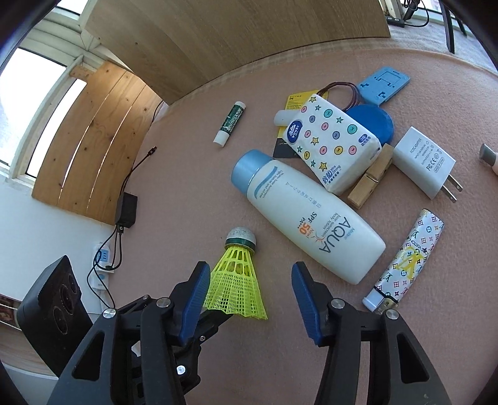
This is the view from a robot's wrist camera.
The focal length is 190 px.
Seen from the camera, is the motion right or left when the hand shifts sideways from where the yellow shuttlecock is to where the patterned lighter is? right
Which way in the image would the white AQUA sunscreen bottle near (x=308, y=214) need to slide to cover the patterned lighter, left or right? right
Trimming the image from the top edge downward, which of the yellow shuttlecock or the white AQUA sunscreen bottle near (x=308, y=214) stays visible longer? the yellow shuttlecock
If the picture were mirrored top-to-bottom, would the yellow shuttlecock then sit nearer the top edge than the white AQUA sunscreen bottle near (x=308, y=214)? yes
